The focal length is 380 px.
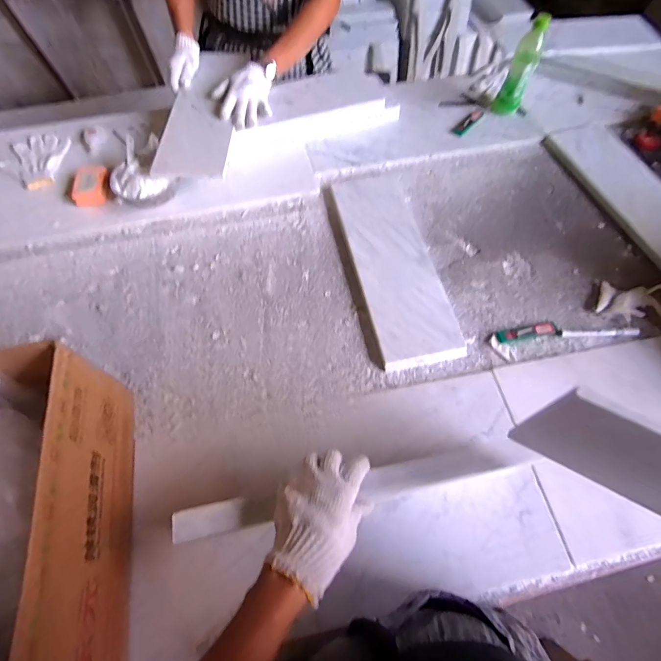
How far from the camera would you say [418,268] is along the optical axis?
767mm

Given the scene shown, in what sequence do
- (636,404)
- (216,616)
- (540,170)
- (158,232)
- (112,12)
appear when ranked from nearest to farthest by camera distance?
(216,616)
(636,404)
(158,232)
(540,170)
(112,12)

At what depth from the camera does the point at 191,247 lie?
0.817 metres

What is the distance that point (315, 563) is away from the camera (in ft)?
1.179

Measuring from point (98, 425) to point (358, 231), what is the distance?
58.0 cm

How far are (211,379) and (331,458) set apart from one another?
34.3 centimetres

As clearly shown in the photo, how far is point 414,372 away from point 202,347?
389mm

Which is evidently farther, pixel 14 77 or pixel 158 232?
pixel 14 77

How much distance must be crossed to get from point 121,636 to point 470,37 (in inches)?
94.72

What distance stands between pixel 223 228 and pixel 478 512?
72.8 cm

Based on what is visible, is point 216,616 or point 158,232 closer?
point 216,616

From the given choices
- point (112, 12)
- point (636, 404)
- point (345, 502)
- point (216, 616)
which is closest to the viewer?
point (345, 502)

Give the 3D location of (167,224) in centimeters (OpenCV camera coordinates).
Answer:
(-36.2, -23.6, 85.0)

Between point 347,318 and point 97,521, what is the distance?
490 millimetres

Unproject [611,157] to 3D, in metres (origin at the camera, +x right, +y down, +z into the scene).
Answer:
(0.676, -0.415, 0.919)

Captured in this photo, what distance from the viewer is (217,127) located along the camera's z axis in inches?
34.14

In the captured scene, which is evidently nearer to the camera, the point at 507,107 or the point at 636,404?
the point at 636,404

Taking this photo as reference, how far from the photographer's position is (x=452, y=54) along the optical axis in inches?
71.90

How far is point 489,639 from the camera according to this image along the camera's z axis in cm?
40.2

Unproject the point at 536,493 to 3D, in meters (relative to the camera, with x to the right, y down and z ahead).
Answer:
(0.310, 0.244, 0.573)

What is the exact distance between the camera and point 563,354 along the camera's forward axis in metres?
0.696

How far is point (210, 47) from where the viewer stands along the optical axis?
105.6 centimetres

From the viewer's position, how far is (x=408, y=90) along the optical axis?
1006 millimetres
